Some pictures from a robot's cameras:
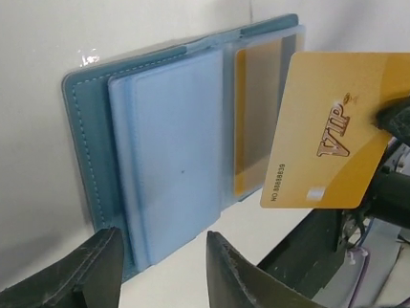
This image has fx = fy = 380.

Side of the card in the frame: right.
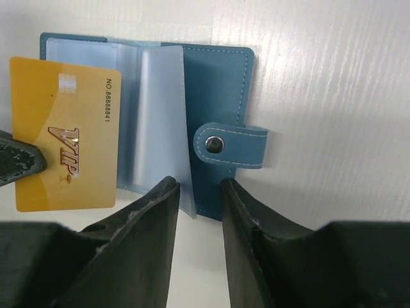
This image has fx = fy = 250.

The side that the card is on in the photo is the left.
